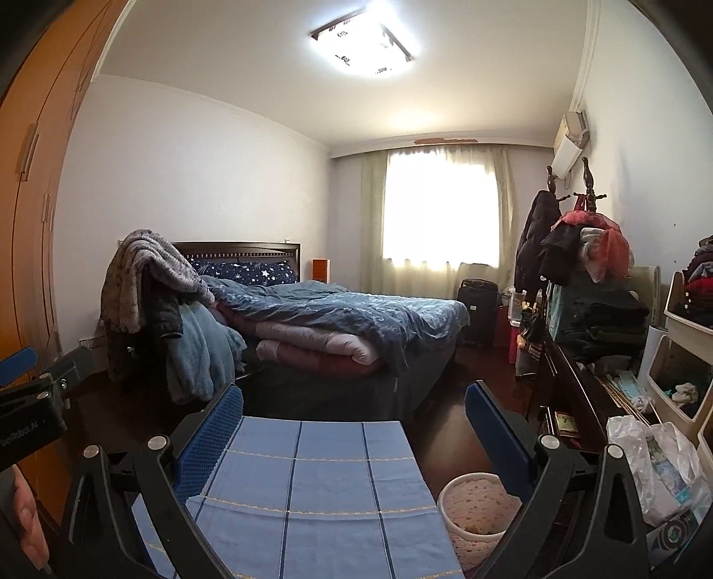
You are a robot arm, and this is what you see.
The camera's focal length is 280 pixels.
The point at (517, 144) appears at a camera distance of 8.2 feet.
The point at (182, 200) appears at a camera distance of 6.7 feet.
The point at (482, 464) appears at a camera distance of 3.6 feet.
The point at (284, 294) appears at a camera distance of 7.7 feet.
The point at (436, 147) appears at a camera distance of 10.0 feet.
The point at (128, 203) appears at a camera distance of 5.2 feet.
Looking through the camera, the point at (377, 262) is about 12.1 feet away.
The Euclidean distance from the point at (377, 262) to the point at (182, 200) measures 8.4 feet.
